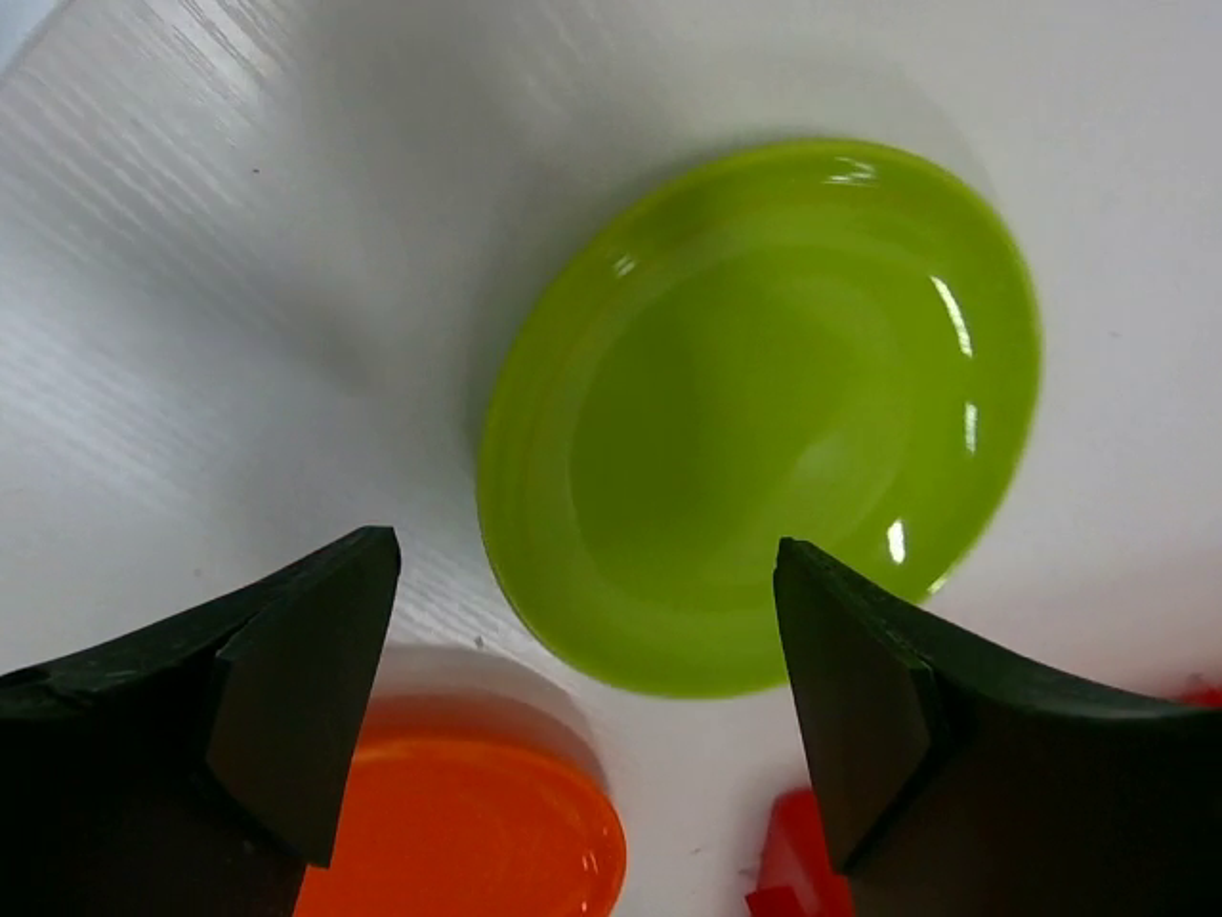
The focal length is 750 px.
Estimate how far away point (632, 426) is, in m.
0.179
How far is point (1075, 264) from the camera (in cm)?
19.8
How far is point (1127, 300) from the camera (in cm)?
20.9
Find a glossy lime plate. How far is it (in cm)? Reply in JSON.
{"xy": [764, 402], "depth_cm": 18.6}
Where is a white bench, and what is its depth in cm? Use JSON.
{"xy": [230, 230], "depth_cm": 13.9}
